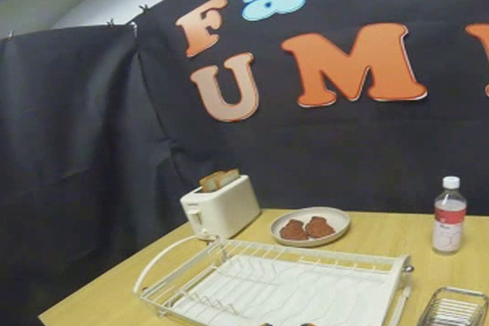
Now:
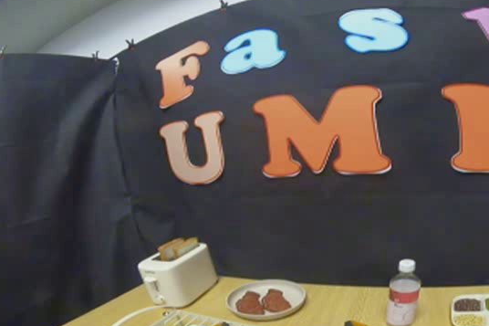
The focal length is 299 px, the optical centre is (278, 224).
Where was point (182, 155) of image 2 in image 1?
[216, 96]
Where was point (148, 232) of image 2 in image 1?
[188, 173]
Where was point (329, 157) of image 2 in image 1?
[364, 86]
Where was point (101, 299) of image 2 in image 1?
[146, 240]
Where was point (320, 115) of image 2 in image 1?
[349, 49]
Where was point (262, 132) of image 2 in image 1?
[293, 67]
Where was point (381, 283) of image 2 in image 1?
[425, 210]
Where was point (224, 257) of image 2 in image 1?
[266, 188]
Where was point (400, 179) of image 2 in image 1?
[436, 106]
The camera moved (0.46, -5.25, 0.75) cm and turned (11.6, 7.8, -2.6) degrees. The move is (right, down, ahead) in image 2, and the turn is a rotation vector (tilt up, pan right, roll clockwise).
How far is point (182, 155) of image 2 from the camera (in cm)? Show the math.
Match in image 1: (216, 96)
Lens distortion: too large to triangulate
Depth by eye: about 93.2 cm
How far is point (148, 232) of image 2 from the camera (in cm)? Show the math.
Match in image 1: (188, 173)
Lens distortion: too large to triangulate
Depth by eye: about 113.4 cm
